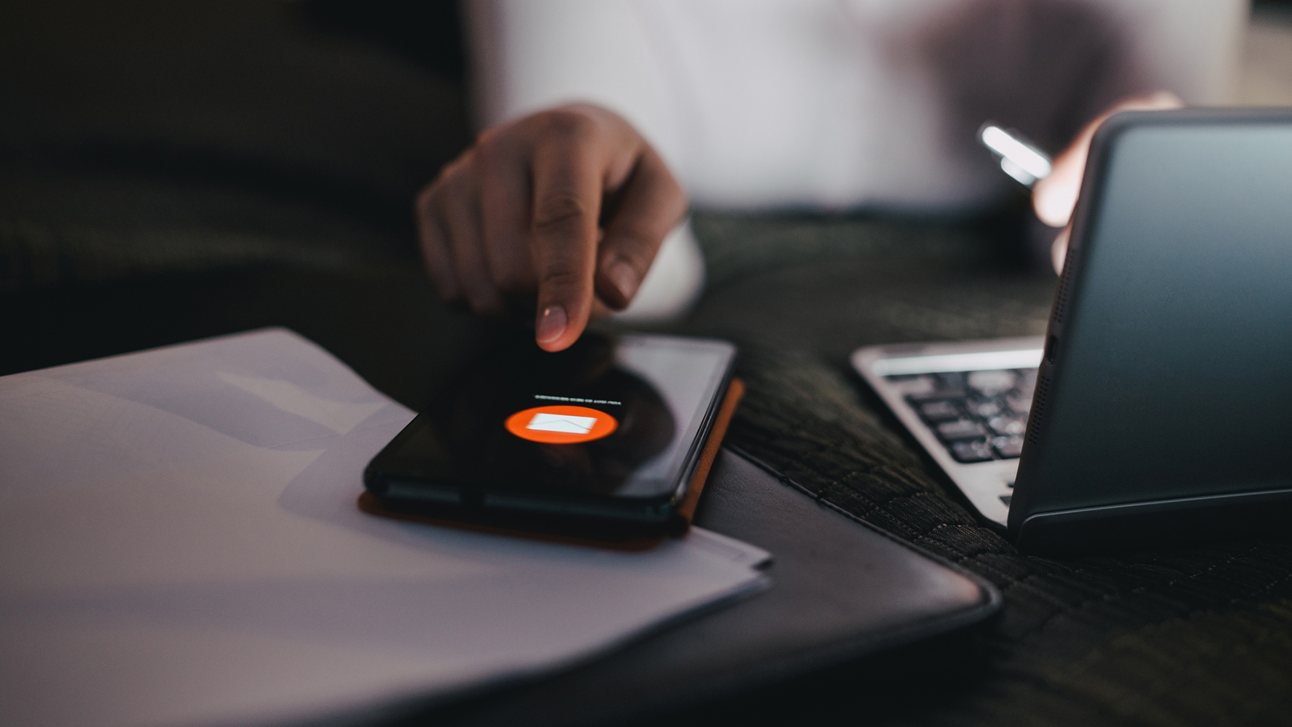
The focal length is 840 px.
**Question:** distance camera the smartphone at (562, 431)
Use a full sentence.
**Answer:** Along the camera's viewing axis, the smartphone at (562, 431) is 22.8cm out.

